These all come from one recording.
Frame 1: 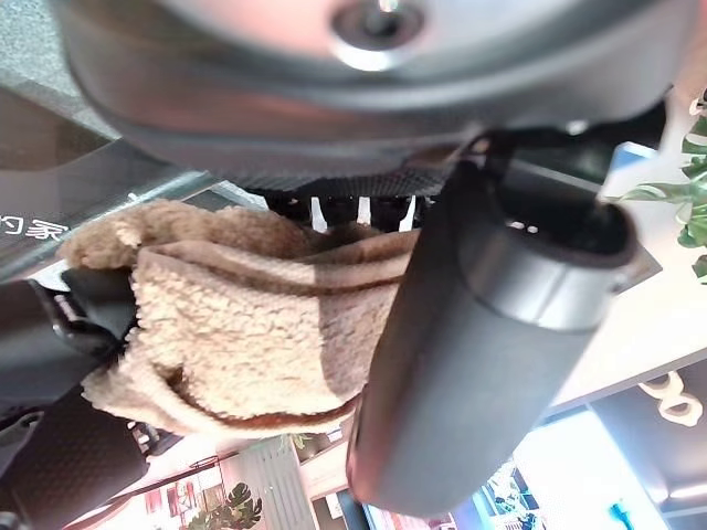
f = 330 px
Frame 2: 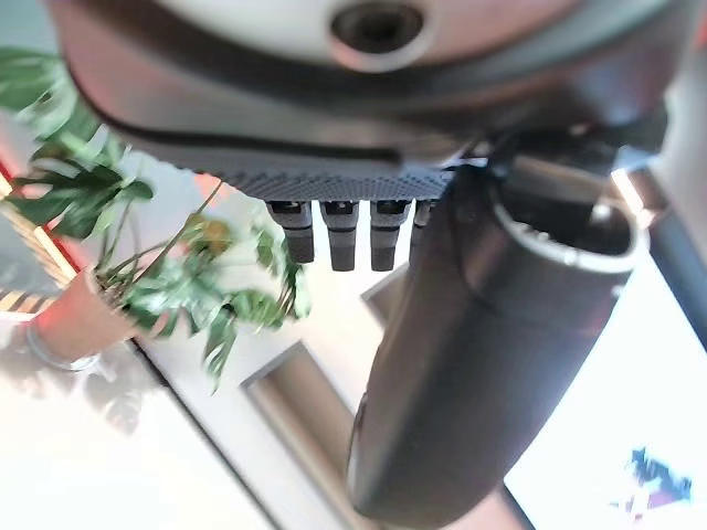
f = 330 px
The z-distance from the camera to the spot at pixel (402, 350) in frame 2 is 75 mm.
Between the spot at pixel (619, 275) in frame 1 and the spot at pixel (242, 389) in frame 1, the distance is 96 mm.
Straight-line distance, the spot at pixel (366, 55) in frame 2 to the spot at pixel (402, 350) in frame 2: 57 mm.
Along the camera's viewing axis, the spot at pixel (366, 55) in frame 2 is 49 mm out.
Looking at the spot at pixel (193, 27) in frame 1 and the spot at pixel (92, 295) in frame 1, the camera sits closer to the spot at pixel (193, 27) in frame 1.
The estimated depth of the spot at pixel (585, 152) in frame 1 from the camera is 51 mm.
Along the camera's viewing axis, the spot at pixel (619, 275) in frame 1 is 49 mm out.
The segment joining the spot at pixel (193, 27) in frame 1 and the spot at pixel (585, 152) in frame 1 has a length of 57 mm.
